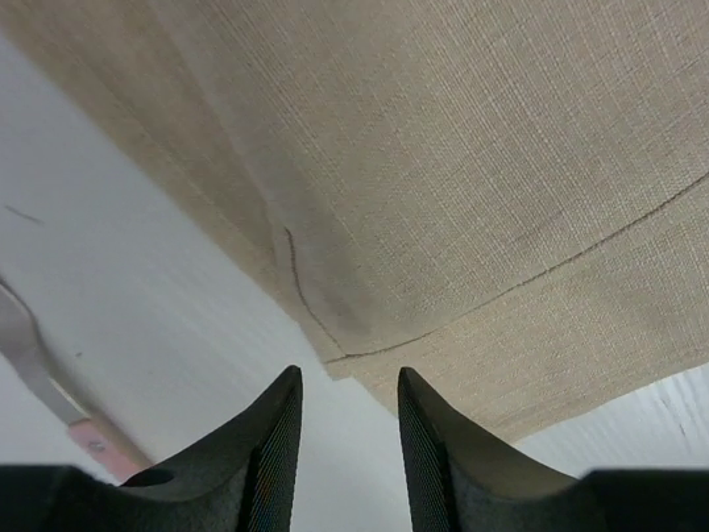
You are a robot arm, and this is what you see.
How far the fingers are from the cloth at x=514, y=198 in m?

The fingertips are 0.073 meters from the cloth at x=514, y=198.

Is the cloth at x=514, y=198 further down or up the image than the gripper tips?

The cloth at x=514, y=198 is further up in the image.

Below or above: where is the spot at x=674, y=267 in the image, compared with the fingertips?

The spot at x=674, y=267 appears above the fingertips in the image.

